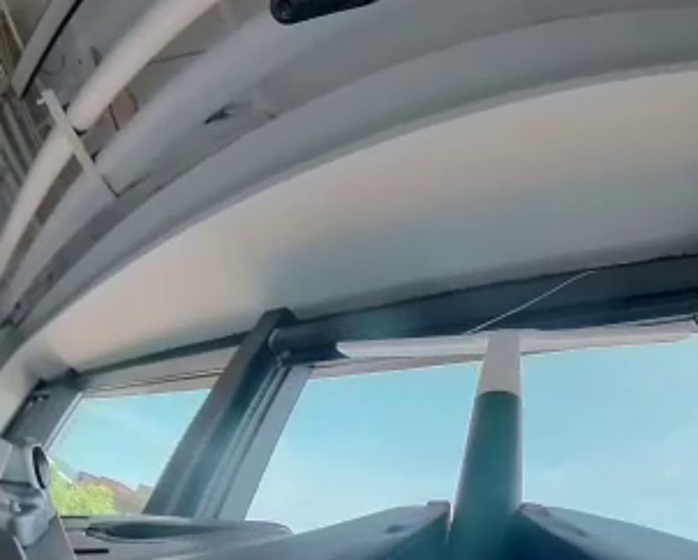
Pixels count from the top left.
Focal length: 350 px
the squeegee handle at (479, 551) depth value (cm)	7.8
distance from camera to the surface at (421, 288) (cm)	65.0
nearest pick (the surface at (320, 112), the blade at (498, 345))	blade at (498, 345)
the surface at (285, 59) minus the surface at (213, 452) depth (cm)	14.8
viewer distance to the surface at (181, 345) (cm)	110.8
